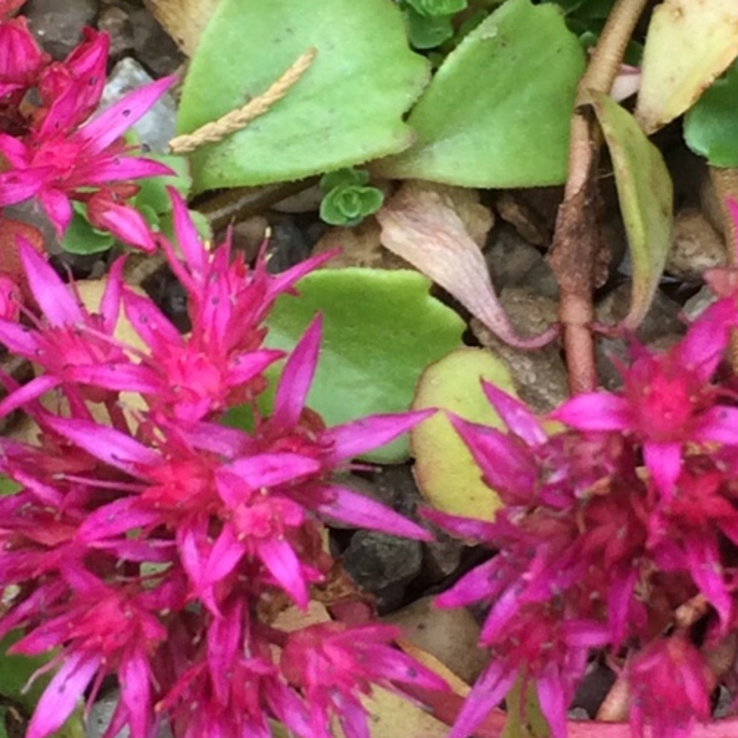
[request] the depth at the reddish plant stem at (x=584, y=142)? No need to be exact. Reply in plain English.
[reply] It's 20 cm away.
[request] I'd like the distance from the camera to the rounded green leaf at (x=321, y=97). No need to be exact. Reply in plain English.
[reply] Roughly 20 cm.
